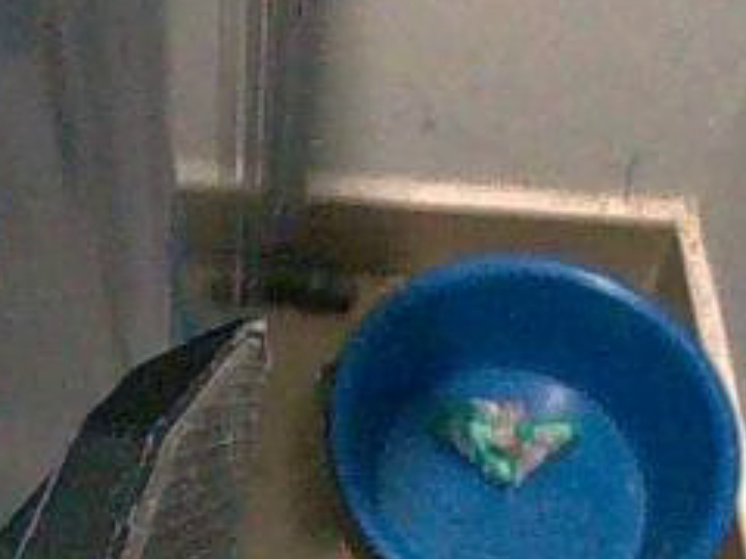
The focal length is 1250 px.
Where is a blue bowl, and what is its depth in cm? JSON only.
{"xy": [576, 554], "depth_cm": 84.4}
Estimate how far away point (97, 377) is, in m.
0.184
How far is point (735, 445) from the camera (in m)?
0.794
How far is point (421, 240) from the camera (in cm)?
92.9
